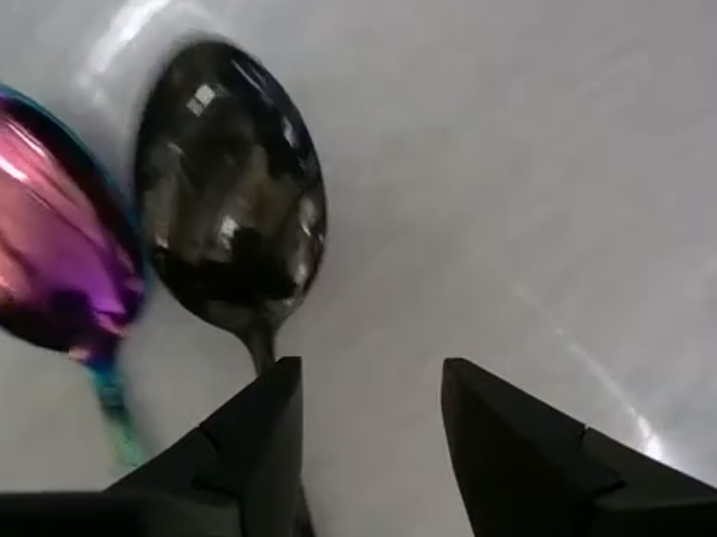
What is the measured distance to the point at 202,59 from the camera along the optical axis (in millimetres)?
144

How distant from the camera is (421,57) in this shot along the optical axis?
17.4 cm

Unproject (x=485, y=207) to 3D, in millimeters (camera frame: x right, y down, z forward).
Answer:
(42, -20, 190)

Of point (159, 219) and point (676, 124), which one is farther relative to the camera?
point (676, 124)

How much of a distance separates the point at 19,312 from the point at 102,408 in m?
0.04

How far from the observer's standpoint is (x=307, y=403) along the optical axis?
0.18 m

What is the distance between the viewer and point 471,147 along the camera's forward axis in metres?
0.18

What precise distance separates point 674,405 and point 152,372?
20.6 centimetres

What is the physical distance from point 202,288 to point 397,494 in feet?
0.36

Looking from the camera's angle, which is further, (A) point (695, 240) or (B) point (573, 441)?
(A) point (695, 240)

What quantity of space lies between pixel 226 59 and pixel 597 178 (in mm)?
133

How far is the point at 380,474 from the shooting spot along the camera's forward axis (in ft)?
0.65

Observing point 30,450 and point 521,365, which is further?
point 521,365

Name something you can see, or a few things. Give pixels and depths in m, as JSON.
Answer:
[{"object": "teal handle", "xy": [112, 408], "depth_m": 0.162}, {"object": "glossy black spoon", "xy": [231, 188], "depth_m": 0.145}]

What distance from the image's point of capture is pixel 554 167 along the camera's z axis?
19.6 cm

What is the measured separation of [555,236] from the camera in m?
0.20

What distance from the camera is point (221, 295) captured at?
0.487 feet

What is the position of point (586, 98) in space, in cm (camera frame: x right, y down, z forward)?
(7.7, -5.7, 19.5)
